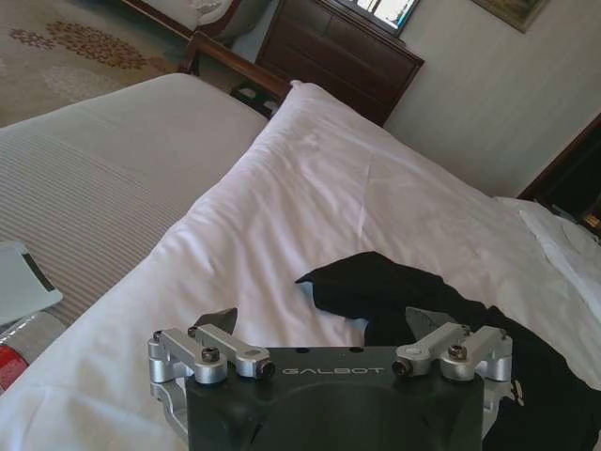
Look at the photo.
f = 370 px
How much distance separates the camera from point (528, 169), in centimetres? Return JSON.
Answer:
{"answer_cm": 340.8}
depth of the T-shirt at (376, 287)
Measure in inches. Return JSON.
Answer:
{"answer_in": 24.9}
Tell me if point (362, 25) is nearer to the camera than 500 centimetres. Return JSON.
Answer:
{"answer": true}
